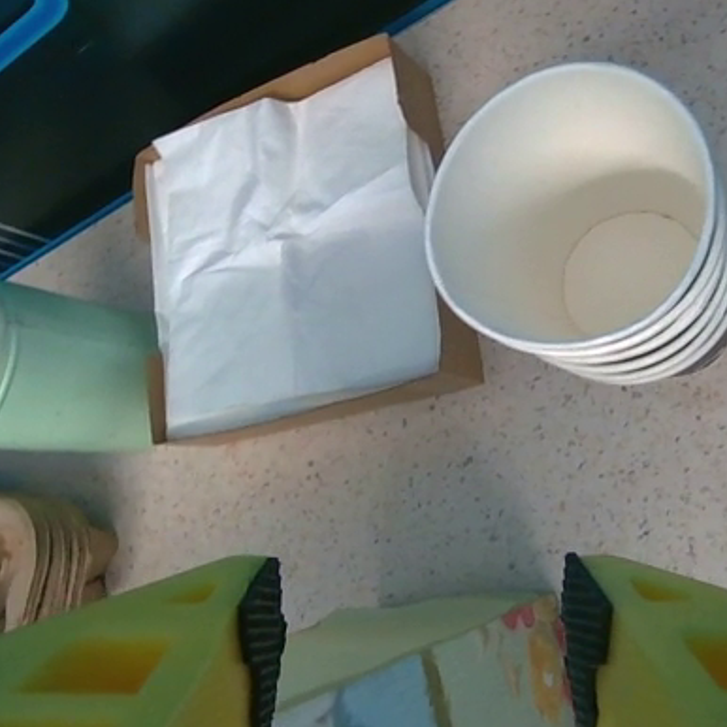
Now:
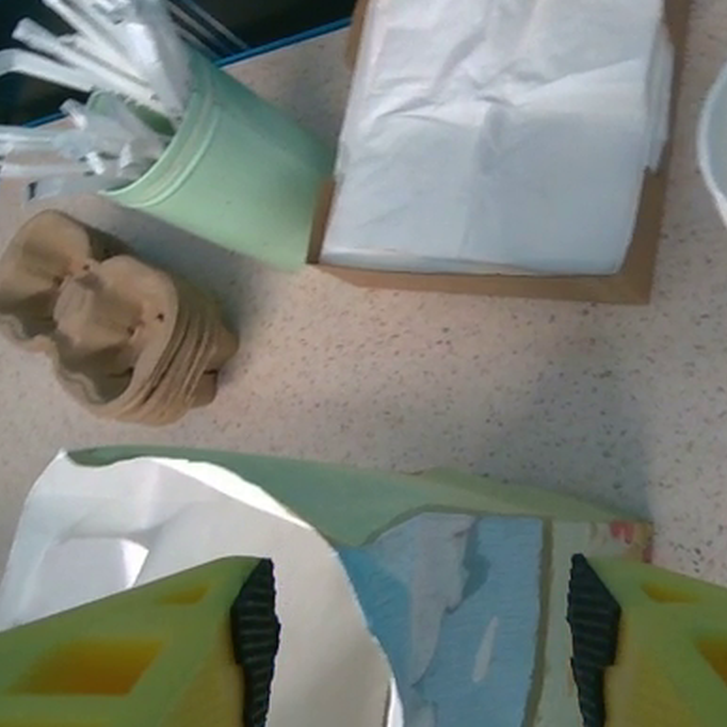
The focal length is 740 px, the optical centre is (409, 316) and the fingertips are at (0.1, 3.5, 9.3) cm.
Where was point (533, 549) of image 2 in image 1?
[418, 689]
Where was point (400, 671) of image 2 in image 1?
out of view
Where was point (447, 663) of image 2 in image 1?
out of view
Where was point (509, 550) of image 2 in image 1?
[389, 705]
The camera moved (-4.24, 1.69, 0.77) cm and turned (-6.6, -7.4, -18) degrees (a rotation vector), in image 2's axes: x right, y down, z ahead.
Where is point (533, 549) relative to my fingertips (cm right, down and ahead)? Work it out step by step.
Match in image 1: (418, 689)
Lens distortion: small
With the camera's turn undone = (418, 689) rotated by (6.6, 7.4, 18) degrees = (412, 589)
Shift in x = 412 − 533 = -121 px
Pixels from centre = 412 − 409 = 3 px
Depth = (focal length × move right − pixels from centre × move ahead) / shift = (740 × (-4.24) − 3 × 0.77) / (-121) = (-3137.6 − 2.31) / (-121) = -3139.91 / (-121) = 25.9 cm
Right of the camera = (x − centre x) × depth / focal length = (533 − 409) × 25.9 / 740 = 4.3 cm
Down from the camera = (y − centre y) × depth / focal length = (549 − 316) × 25.9 / 740 = 8.2 cm
Offset = (right, down, depth) − fingertips = (4.3, 8.2, 25.9) − (0.1, 3.5, 9.3) = (4.2, 4.7, 16.6) cm
Would closing now pinch that exact spot? no
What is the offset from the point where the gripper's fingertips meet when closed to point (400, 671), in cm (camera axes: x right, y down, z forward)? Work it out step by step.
Match in image 1: out of view, so can't triangulate
Depth by eye ≈ 16.6 cm
Right of the camera = (x − centre x) × depth / focal length = (400 − 409) × 16.6 / 740 = -0.2 cm
Down from the camera = (y − centre y) × depth / focal length = (671 − 316) × 16.6 / 740 = 8.0 cm
Offset = (right, down, depth) − fingertips = (-0.2, 8.0, 16.6) − (0.1, 3.5, 9.3) = (-0.3, 4.5, 7.3) cm
Would closing now pinch that exact spot? no
